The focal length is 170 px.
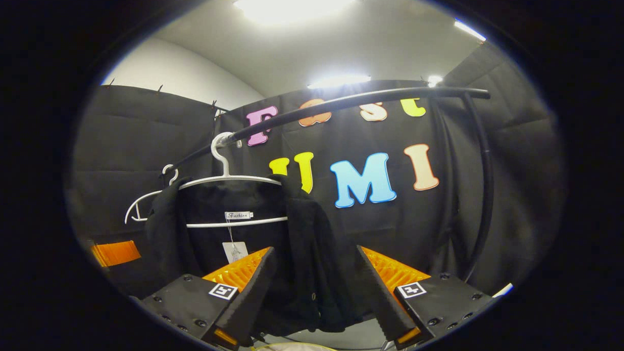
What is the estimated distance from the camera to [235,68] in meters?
1.99

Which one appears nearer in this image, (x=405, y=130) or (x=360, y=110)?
(x=405, y=130)

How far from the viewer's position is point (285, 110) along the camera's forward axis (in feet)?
3.86

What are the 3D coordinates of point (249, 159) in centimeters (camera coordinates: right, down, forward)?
(-45.6, -13.5, 112.7)

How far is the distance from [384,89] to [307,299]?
4.743 feet

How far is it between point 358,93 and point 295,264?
1270 millimetres

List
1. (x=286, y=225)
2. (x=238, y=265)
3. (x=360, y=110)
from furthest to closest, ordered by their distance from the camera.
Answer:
(x=360, y=110), (x=286, y=225), (x=238, y=265)

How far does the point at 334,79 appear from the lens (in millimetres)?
2470

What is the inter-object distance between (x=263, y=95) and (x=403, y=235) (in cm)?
351.3

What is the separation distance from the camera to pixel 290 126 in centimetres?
112.6

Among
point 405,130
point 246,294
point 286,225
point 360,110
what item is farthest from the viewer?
point 360,110

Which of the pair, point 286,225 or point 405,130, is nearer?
point 286,225

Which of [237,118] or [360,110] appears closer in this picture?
[360,110]

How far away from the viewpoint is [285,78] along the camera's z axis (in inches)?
96.93

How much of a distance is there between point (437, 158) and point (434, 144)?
111mm

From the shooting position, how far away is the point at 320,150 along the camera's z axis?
3.323 ft

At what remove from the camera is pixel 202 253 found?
234 millimetres

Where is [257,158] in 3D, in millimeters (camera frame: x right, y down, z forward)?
(-387, -135, 1112)

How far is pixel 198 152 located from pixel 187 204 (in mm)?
148

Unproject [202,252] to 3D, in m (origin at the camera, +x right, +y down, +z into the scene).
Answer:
(-0.218, 0.170, 0.236)

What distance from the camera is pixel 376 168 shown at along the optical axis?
88.1 cm

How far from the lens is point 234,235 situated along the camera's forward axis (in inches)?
10.69

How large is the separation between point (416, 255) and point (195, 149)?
70.64 inches
